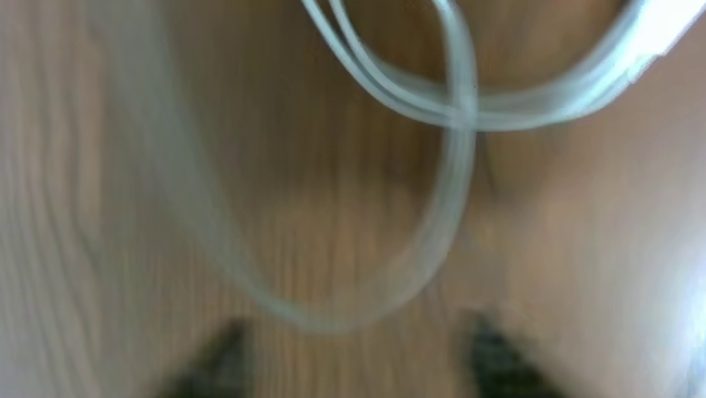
> For this image, determine the depth of the spot at 603,240.
13.0 centimetres.
> For this image, determine the depth of the spot at 648,276.
12.7 centimetres.
> For this image, determine the depth of the spot at 606,145.
12.4 centimetres.
> For this image, determine the depth of the spot at 699,370.
12.8 centimetres.
> For this image, determine the depth of the spot at 207,292.
20.8 centimetres.
> For this image, determine the depth of the spot at 679,295.
12.5 centimetres.
